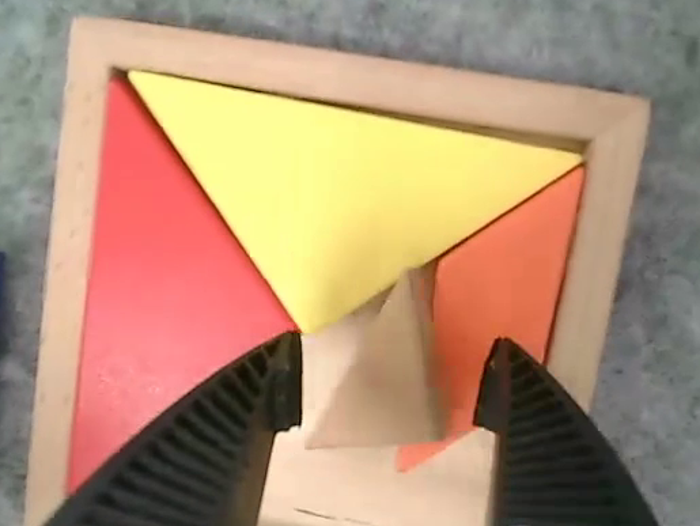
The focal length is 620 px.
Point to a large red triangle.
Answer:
[167, 284]

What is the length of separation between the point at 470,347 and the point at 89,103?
9.9cm

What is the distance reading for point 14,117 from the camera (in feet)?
0.48

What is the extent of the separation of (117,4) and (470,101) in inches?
3.29

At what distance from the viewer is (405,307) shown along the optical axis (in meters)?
0.13

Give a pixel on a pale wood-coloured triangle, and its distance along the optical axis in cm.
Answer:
[371, 386], 14.0 cm

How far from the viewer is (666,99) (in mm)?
133

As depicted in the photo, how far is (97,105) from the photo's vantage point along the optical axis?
133 millimetres

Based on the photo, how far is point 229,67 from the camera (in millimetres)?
130

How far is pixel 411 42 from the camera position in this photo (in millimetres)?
136

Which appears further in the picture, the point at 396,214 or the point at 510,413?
the point at 396,214

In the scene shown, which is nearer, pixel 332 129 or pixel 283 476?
pixel 332 129

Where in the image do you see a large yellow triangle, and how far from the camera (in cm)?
[337,196], 13.1 cm

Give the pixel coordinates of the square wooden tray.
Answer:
[351,74]

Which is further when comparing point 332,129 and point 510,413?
point 332,129

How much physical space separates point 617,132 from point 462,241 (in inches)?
1.47

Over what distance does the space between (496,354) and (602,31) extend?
0.239 ft

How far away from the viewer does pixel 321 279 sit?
0.440 feet

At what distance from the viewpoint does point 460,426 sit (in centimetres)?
14.0

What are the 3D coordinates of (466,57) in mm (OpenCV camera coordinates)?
(26, -45, 136)

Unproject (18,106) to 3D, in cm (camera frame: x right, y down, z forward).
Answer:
(-7.9, -3.7, 14.5)
